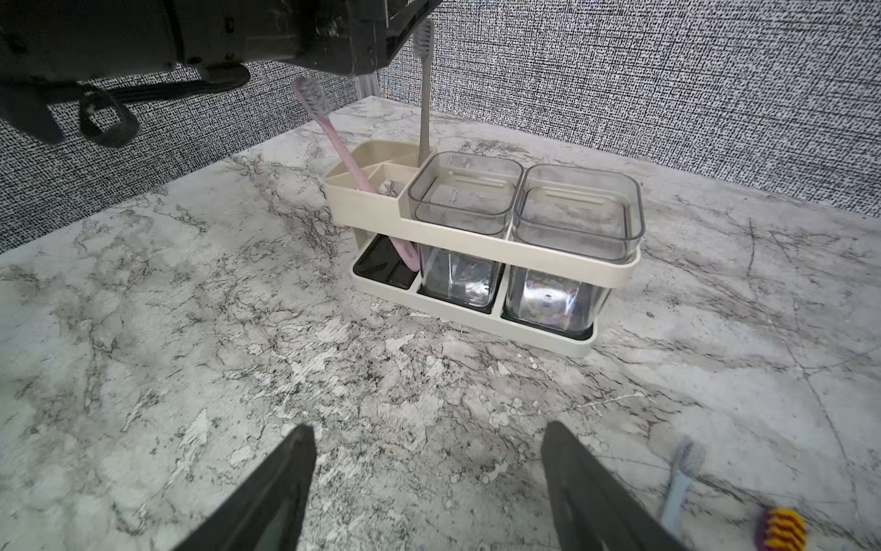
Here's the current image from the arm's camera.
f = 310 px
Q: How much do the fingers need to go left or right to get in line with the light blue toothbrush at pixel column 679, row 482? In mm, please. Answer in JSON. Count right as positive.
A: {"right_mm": 152}
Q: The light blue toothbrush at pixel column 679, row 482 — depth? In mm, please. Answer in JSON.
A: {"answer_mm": 187}
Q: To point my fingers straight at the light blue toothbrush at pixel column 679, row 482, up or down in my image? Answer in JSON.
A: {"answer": "down"}
